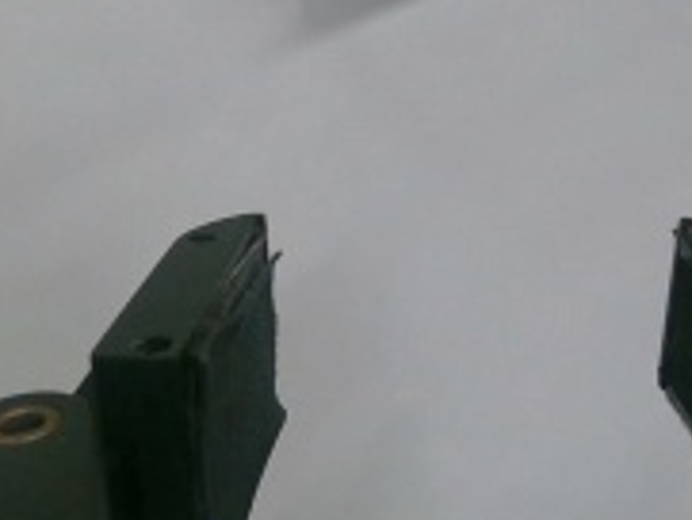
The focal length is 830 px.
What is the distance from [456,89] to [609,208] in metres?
0.06

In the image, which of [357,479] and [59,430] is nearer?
[59,430]

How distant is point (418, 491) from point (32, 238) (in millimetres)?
95

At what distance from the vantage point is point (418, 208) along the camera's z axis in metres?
0.21

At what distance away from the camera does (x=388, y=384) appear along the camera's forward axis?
177 mm

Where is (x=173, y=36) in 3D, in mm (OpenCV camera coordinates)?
(-44, -57, 221)

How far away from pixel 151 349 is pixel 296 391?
93 mm

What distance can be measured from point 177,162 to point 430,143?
0.07 meters

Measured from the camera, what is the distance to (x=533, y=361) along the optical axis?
0.19 m

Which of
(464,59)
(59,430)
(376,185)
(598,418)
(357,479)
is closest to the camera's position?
(59,430)

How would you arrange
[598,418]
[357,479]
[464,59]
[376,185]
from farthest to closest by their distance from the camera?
[464,59] > [376,185] > [598,418] > [357,479]

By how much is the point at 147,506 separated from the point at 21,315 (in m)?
0.10

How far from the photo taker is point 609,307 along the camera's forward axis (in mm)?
204

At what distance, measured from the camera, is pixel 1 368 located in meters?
0.16

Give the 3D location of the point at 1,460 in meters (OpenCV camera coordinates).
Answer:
(-0.029, 0.017, 0.072)

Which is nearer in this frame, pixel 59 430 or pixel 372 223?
pixel 59 430

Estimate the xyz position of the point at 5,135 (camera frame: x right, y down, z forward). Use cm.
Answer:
(-7.4, -2.7, 19.2)

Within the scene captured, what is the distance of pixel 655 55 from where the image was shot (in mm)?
270

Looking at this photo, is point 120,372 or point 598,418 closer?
point 120,372

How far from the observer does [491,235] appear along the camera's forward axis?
20.8cm

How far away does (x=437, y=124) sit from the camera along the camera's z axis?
226 mm

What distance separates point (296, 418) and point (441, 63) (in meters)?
0.12

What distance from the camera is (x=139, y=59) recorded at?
0.21 meters
